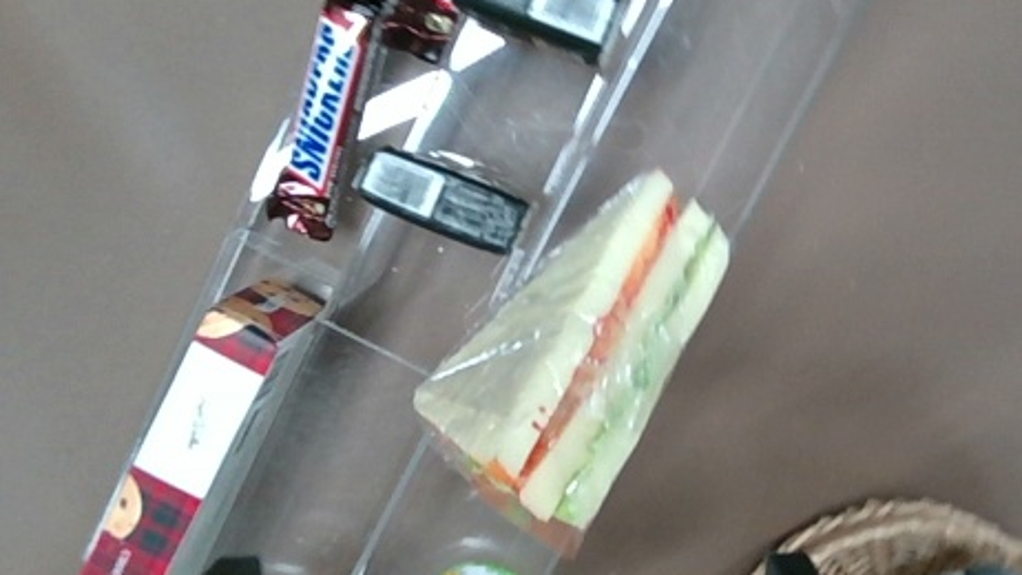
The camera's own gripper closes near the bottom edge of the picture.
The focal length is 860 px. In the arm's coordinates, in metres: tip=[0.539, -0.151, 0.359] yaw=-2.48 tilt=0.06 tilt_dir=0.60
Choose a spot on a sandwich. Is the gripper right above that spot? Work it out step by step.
Sandwich: at (545, 401)
Where the gripper would land: (572, 377)
Error right in the picture: about -0.008 m
Error up in the picture: about -0.005 m
Picture right, in the arm's axes = (cos(yaw), sin(yaw)) = (cos(-2.48), sin(-2.48)) = (-0.789, -0.614)
Picture up, in the arm's axes = (-sin(yaw), cos(yaw)) = (0.614, -0.789)
Move = error right * picture right + error up * picture up = -0.008 * (-0.789, -0.614) + (-0.005) * (0.614, -0.789) = (0.003, 0.009) m
New position = tip + move = (0.539, -0.151) + (0.003, 0.009) = (0.542, -0.142) m
Distance to move = sqrt(0.003^2 + 0.009^2) = 0.009 m
Lined up (within 0.02 m)? 0.009 < 0.02, so yes
